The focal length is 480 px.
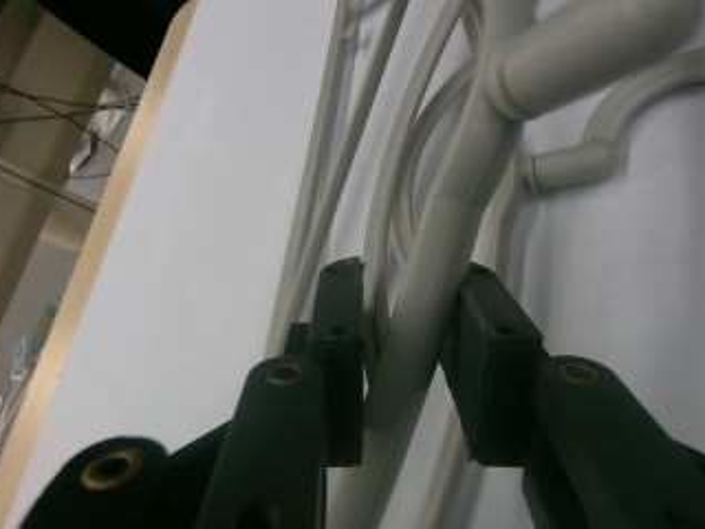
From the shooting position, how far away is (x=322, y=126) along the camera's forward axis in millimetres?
257

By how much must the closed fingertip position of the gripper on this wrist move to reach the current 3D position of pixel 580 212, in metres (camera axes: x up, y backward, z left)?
(0.025, -0.048, -0.066)

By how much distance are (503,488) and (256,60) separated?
304 mm

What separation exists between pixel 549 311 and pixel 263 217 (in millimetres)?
162

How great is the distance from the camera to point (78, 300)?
396mm

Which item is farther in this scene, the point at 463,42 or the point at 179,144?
the point at 179,144

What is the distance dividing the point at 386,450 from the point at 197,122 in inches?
12.45

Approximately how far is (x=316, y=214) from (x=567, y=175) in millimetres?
118

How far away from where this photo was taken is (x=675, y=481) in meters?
0.050

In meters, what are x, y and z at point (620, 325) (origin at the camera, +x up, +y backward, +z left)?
(-0.018, -0.141, -0.081)

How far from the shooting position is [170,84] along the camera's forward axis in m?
0.400

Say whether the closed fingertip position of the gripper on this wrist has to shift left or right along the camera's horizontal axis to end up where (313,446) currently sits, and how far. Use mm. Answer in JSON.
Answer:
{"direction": "left", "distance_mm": 17}

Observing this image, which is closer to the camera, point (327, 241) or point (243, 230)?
point (327, 241)

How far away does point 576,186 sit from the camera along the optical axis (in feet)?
0.540

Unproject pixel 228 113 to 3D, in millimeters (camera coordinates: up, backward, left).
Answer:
(103, -328, 85)

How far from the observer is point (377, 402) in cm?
9.2

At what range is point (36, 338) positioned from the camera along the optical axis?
189.6 centimetres

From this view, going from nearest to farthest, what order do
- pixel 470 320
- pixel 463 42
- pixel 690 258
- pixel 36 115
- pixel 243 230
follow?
pixel 470 320 < pixel 690 258 < pixel 463 42 < pixel 243 230 < pixel 36 115

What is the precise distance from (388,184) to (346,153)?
1.73 inches

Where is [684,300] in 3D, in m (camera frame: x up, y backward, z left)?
(-0.010, -0.134, -0.095)

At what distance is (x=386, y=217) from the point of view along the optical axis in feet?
0.661

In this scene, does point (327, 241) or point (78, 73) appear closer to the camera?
point (327, 241)

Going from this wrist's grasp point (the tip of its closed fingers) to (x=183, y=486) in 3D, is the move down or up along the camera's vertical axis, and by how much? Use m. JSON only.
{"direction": "down", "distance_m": 0.021}

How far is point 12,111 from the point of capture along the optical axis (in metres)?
1.327

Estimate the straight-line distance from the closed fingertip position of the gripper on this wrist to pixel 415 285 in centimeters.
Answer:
2.2

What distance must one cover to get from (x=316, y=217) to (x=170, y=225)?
131 millimetres

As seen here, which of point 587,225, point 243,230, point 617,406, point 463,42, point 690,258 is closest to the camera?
point 617,406
